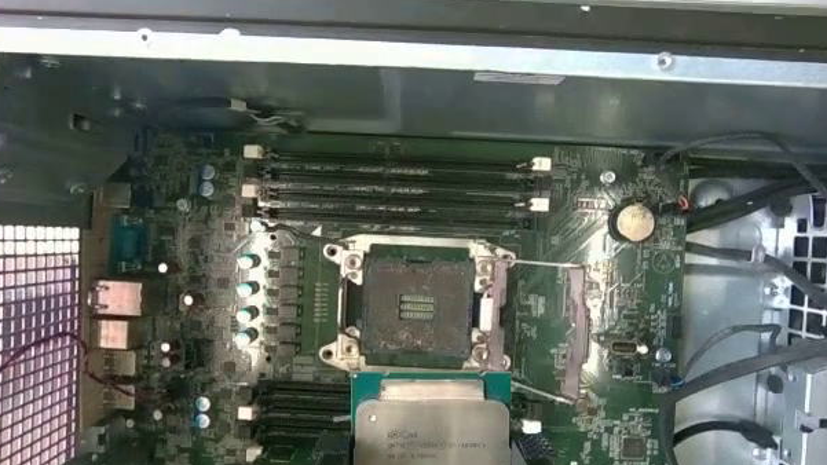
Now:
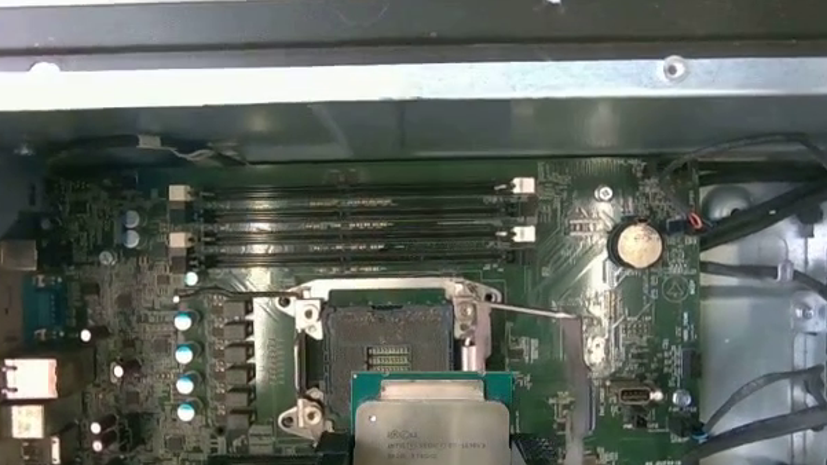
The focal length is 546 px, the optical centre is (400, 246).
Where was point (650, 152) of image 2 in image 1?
[649, 144]
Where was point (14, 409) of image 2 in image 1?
[103, 323]
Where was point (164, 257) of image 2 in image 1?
[231, 207]
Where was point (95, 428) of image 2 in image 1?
[165, 347]
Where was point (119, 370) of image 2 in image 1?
[188, 299]
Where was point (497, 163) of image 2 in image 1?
[520, 145]
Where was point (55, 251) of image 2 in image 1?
[142, 194]
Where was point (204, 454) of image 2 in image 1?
[254, 378]
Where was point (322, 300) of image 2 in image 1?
[364, 252]
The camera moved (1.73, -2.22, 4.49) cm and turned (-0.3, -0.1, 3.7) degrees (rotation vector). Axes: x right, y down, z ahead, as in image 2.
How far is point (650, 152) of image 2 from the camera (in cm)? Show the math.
Match in image 1: (649, 144)
Lens distortion: small
Corrected for the turn = (649, 144) rotated by (0.3, 0.1, -3.7) degrees = (643, 125)
Parallax in y = 125 − 152 = -27 px
Pixels from centre = 125 − 246 = -121 px
Depth = (focal length × move down − pixels from centre × move ahead) / parallax = (546 × (-2.22) − (-121) × 4.49) / (-27) = (-1212.12 − (-543.29)) / (-27) = -668.83 / (-27) = 24.8 cm
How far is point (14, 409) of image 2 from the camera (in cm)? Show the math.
Match in image 1: (103, 323)
Lens distortion: small
Corrected for the turn = (103, 323) rotated by (0.3, 0.1, -3.7) degrees = (110, 339)
Parallax in x = 110 − 14 = 96 px
Pixels from centre = 110 − 400 = -290 px
Depth = (focal length × move right − pixels from centre × move ahead) / parallax = (546 × 1.73 − (-290) × 4.49) / 96 = (944.58 − (-1302.1)) / 96 = 2246.68 / 96 = 23.4 cm
